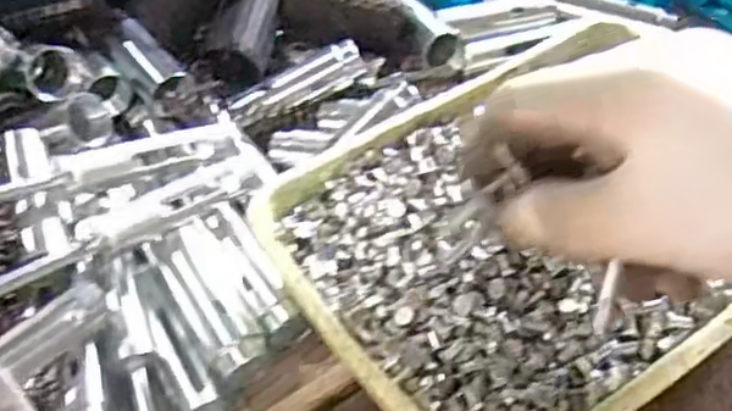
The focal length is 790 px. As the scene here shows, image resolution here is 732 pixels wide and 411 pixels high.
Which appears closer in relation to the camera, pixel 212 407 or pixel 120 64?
pixel 212 407

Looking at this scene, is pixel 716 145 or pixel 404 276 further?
pixel 404 276

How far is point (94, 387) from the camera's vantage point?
29.9 cm

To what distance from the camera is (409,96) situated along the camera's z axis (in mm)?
356

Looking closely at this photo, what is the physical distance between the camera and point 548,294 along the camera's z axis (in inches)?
11.04

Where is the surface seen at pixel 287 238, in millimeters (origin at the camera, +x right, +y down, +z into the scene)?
(-29, 12, 290)

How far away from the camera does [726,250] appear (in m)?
0.209

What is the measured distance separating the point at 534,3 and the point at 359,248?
0.235 meters

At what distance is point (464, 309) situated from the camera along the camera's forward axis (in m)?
0.271

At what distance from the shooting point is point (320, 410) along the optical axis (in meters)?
0.290

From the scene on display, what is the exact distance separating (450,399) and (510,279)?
0.173 ft

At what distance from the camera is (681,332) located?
272 mm

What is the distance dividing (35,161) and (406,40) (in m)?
0.196

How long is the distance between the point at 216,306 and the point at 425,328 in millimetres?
91

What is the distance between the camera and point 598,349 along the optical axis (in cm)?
26.7

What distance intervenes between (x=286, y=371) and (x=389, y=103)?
0.126 meters

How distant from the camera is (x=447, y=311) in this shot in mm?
271

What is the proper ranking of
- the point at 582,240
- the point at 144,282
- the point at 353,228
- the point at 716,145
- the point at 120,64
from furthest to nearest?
1. the point at 120,64
2. the point at 144,282
3. the point at 353,228
4. the point at 582,240
5. the point at 716,145

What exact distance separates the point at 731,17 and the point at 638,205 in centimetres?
29.7

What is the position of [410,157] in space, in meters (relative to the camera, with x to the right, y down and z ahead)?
(0.017, -0.019, 0.312)

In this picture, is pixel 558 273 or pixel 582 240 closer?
pixel 582 240

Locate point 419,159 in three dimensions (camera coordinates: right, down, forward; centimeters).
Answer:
(2.1, -1.8, 31.1)

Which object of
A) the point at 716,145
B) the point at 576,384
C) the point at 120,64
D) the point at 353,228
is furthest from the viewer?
the point at 120,64
